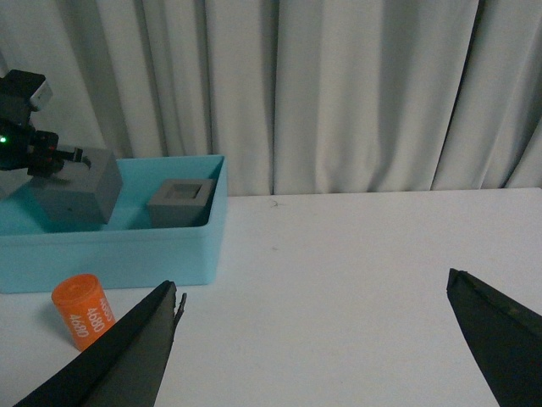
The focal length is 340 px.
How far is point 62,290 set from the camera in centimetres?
35.8

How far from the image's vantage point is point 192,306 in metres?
0.44

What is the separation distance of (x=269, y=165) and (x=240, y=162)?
0.195 feet

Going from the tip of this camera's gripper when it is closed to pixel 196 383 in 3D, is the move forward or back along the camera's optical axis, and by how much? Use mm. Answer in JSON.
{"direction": "forward", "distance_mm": 253}

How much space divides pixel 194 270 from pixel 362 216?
324mm

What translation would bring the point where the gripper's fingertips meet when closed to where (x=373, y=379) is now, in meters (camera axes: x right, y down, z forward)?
(0.099, 0.158, 0.252)

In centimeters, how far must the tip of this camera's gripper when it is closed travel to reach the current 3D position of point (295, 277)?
39.6

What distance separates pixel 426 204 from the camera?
652mm

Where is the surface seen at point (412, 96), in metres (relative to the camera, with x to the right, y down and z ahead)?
(0.241, -0.190, 0.571)

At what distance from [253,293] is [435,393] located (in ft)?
0.78

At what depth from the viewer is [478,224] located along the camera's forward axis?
1.943 ft

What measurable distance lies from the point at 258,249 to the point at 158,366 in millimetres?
460

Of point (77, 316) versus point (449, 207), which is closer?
point (77, 316)

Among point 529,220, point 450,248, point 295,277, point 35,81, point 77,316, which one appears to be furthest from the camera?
point 529,220

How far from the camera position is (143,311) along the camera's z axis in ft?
0.27

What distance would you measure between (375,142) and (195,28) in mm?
372

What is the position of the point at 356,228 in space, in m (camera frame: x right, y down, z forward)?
(0.149, 0.036, 0.589)

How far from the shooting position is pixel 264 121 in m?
0.61

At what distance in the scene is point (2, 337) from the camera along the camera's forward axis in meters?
0.41

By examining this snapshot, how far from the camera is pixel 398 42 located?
53.7 cm

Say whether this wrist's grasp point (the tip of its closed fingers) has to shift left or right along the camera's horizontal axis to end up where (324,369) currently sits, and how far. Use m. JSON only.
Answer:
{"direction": "right", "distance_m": 0.050}

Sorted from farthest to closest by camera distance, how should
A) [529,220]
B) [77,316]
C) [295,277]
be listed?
[529,220]
[295,277]
[77,316]

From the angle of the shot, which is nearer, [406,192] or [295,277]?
[295,277]

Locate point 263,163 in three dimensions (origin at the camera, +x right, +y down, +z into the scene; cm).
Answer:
(-1.5, -8.7, 65.9)

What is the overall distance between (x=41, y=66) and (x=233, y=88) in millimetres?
310

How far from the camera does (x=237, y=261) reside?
1.713 ft

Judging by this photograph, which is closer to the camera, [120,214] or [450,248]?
[450,248]
